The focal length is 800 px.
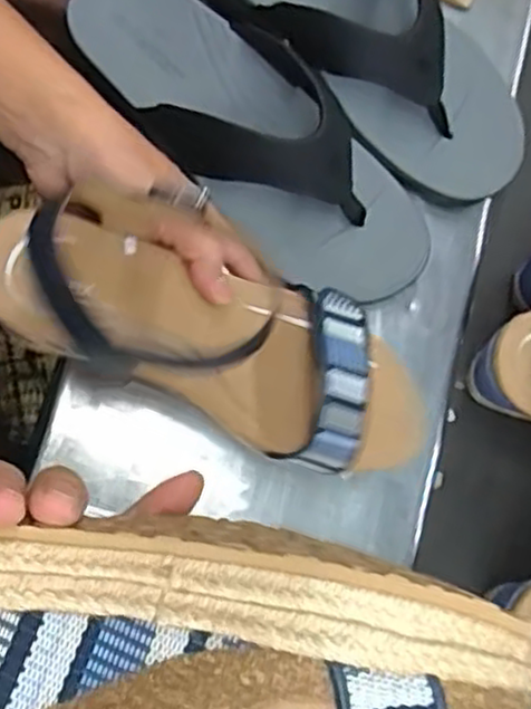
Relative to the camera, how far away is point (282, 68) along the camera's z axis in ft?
1.63

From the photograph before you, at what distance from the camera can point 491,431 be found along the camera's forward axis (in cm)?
54.7

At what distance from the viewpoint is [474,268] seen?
0.54 meters

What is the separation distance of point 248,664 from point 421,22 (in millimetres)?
406

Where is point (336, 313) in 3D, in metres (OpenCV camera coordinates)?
(0.036, -0.023, 0.427)

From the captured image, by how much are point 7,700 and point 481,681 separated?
0.434ft

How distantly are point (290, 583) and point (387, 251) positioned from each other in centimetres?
32.6

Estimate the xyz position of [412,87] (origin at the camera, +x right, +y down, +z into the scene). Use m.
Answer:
(0.088, -0.164, 0.486)

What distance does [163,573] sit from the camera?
232 millimetres

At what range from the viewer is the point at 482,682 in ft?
0.78

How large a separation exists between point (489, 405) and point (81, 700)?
38.2 cm

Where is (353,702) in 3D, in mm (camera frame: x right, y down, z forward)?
(22, 91, 218)

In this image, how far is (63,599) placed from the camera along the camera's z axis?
0.750 ft

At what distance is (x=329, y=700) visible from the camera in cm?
21.8

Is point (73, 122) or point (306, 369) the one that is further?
point (306, 369)

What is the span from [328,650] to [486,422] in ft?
1.16

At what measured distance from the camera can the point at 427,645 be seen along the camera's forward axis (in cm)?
23.0

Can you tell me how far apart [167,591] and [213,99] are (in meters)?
0.36

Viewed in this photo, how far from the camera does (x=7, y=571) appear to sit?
22.5 centimetres
